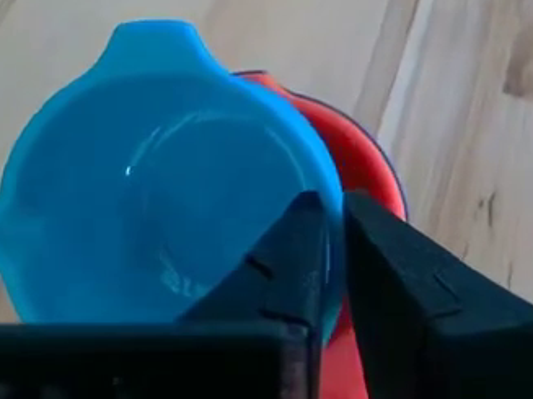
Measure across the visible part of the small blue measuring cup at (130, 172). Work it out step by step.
Physical size ≈ 6.8 cm
Edge pixels: (5, 167), (338, 181)
Size in the image = √((338 - 5)² + (181 - 167)²) = 333 px
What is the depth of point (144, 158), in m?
0.124
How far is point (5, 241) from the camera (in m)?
0.107
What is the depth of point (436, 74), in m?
0.227
